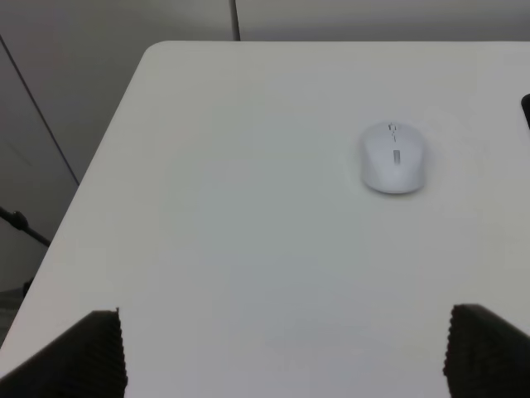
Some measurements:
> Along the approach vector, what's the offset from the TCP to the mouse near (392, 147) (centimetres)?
33.8 centimetres
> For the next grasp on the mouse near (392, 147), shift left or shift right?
right
